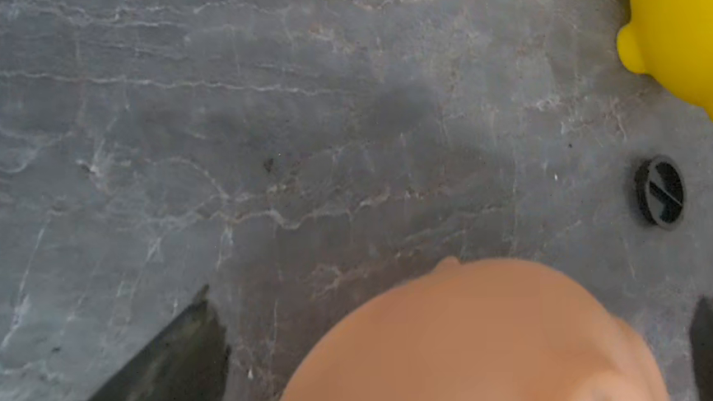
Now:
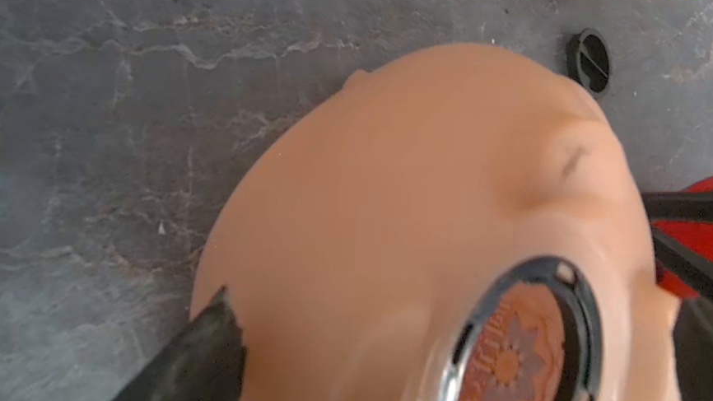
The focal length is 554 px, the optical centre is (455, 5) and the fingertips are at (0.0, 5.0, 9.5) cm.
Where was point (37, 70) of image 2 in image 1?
[163, 242]
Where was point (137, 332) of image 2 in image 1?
out of view
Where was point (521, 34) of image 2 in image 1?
[586, 166]
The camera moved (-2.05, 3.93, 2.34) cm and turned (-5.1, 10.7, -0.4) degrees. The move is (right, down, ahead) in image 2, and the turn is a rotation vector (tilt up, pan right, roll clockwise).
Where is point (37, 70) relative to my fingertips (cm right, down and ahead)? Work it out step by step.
In image 1: (163, 242)
Lens distortion: small, but non-square pixels can throw off triangulation
Estimated depth: about 13.7 cm
Right of the camera = (x - centre x) * depth / focal length = (37 - 455) * 13.7 / 554 = -10.3 cm
Down from the camera = (y - centre y) * depth / focal length = (70 - 5) * 13.7 / 554 = 1.6 cm
From the fingertips = (right, down, depth) - fingertips = (-10.3, 1.6, 13.7) - (0.0, 5.0, 9.5) = (-10.3, -3.4, 4.2) cm
Between the fingers? no
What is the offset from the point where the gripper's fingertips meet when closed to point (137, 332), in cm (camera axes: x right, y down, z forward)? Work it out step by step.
In image 1: out of view, so can't triangulate
Estimated depth: about 14.3 cm
Right of the camera: about -8.2 cm
Down from the camera: about 7.9 cm
From the fingertips = (right, down, depth) - fingertips = (-8.2, 7.9, 14.3) - (0.0, 5.0, 9.5) = (-8.2, 2.9, 4.8) cm
Between the fingers? no
